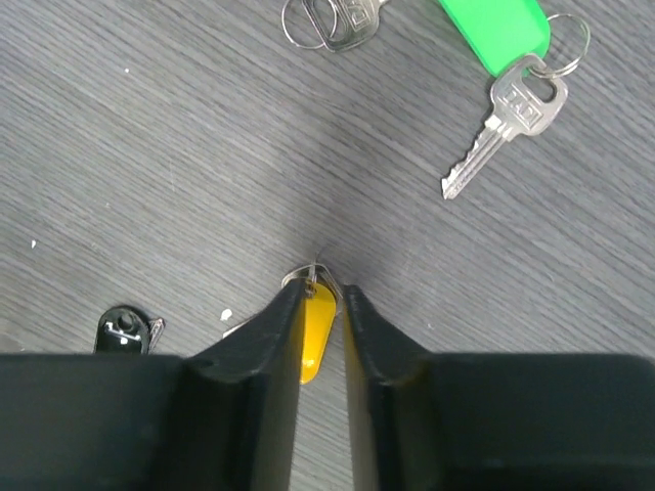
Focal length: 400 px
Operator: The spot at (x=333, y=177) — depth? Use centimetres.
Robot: Estimated at 14.6 cm.
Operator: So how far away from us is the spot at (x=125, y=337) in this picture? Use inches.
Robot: Roughly 6.4 in from the viewpoint.
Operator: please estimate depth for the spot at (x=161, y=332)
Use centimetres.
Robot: 16.5 cm.
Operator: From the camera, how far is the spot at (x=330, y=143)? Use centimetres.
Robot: The spot at (x=330, y=143) sits about 14.2 cm away.
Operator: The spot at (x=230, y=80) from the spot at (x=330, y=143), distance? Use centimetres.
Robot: It's about 4.0 cm.
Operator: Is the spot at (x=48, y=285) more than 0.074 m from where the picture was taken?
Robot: Yes
